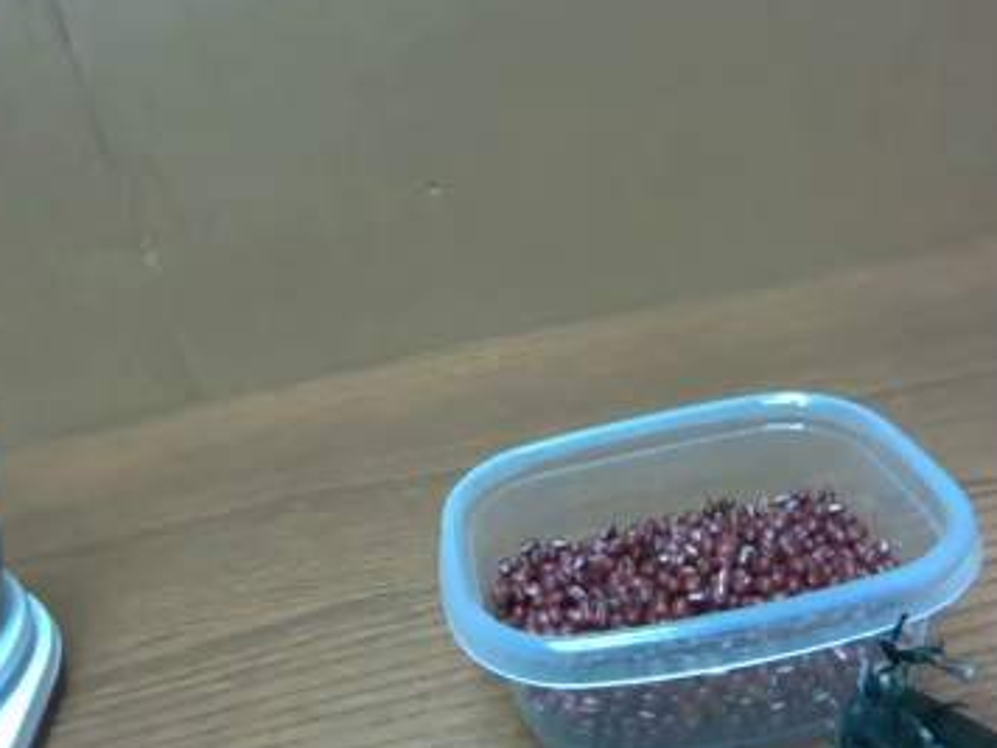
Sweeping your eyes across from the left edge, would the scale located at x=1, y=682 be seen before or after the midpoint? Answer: before
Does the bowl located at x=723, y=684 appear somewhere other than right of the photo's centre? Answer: no
